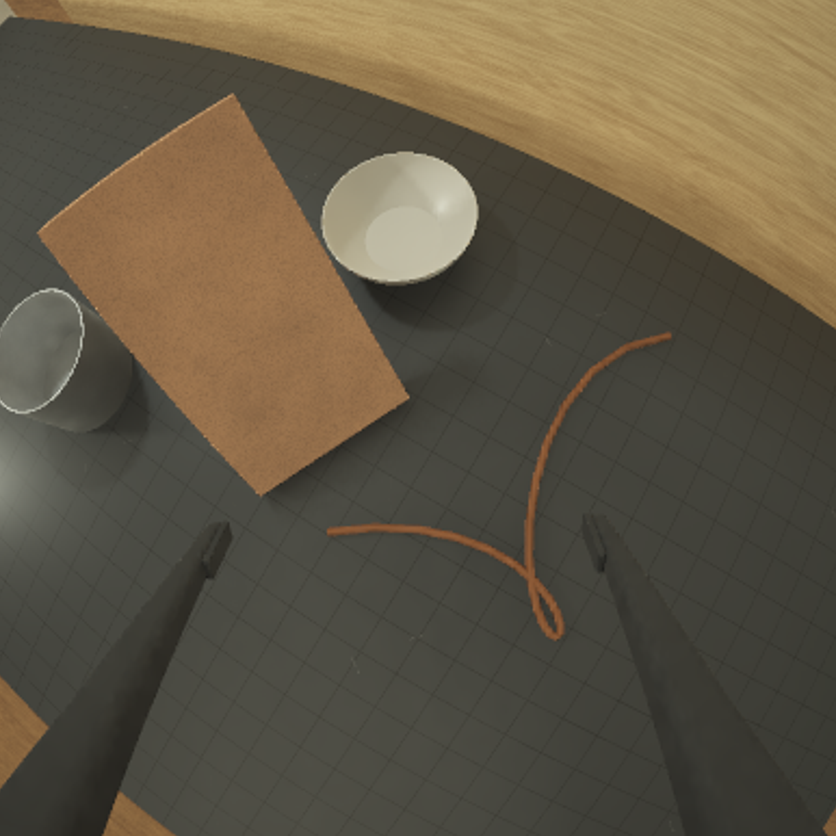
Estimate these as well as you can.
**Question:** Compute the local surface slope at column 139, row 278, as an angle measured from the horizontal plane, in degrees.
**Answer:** 53

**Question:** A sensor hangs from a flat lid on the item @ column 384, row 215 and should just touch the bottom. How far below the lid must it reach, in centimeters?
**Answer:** 4.2

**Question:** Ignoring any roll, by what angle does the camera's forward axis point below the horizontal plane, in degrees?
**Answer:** 76

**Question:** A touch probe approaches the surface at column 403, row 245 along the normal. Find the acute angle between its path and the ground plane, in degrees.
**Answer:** 90

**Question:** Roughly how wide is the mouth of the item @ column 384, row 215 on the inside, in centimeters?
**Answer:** 12.6

